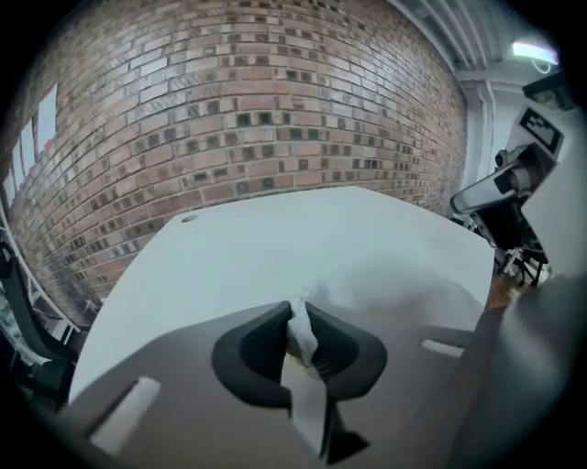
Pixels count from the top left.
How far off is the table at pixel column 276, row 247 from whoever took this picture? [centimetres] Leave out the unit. 24
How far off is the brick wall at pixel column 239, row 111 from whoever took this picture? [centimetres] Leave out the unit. 36
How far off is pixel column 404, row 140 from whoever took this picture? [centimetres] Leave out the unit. 64
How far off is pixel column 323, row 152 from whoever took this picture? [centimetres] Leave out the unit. 53
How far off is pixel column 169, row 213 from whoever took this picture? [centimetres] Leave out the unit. 42
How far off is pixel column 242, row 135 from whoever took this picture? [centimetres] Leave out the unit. 40
